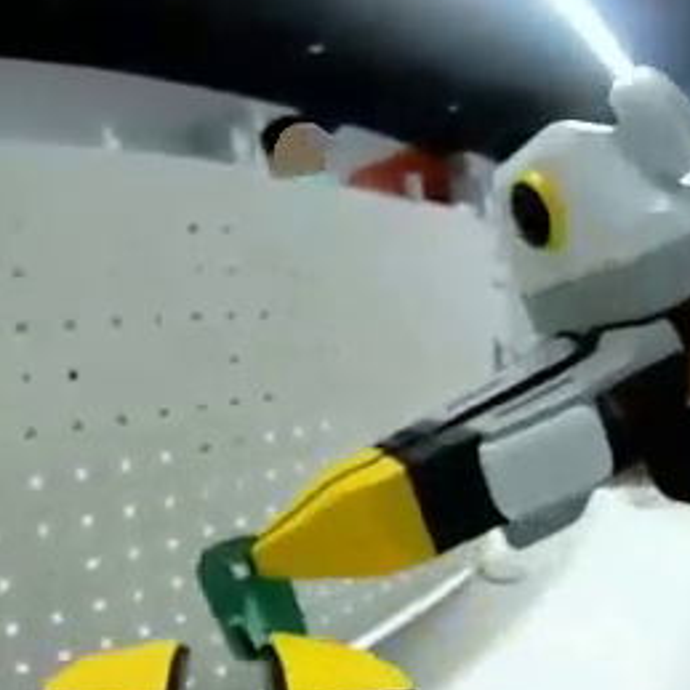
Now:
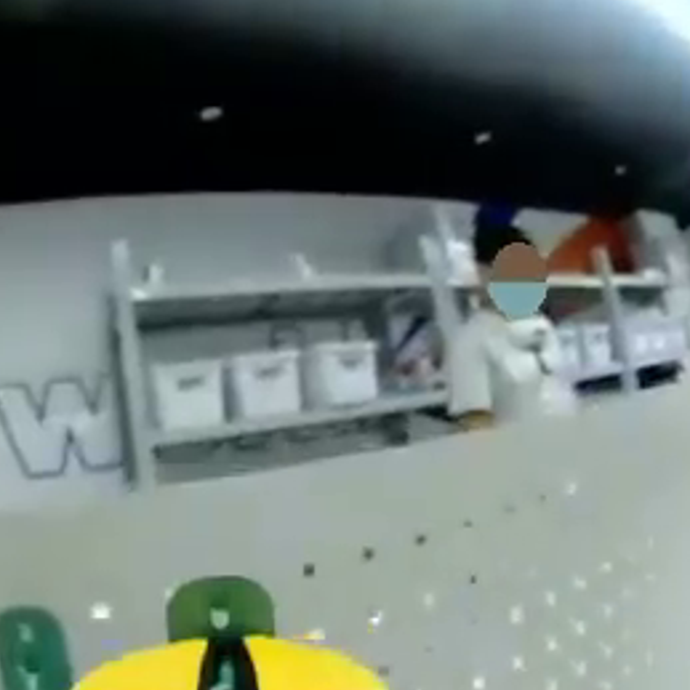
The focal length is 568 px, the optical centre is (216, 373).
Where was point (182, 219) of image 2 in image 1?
[3, 83]
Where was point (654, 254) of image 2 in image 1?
[472, 192]
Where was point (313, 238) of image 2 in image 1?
[127, 116]
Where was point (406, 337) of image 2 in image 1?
hidden
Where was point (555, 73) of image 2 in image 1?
[405, 4]
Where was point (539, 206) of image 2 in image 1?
[363, 126]
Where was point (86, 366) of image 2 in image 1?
out of view
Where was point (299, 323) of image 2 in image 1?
hidden
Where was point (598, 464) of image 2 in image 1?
[260, 221]
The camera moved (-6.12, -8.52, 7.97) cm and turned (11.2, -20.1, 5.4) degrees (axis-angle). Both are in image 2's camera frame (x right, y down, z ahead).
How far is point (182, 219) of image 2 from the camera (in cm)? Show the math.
In image 1: (3, 83)
Lens distortion: too large to triangulate
Estimated depth ≈ 297.1 cm
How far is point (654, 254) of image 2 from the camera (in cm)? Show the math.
In image 1: (472, 192)
Lens distortion: too large to triangulate
Estimated depth ≈ 383.1 cm
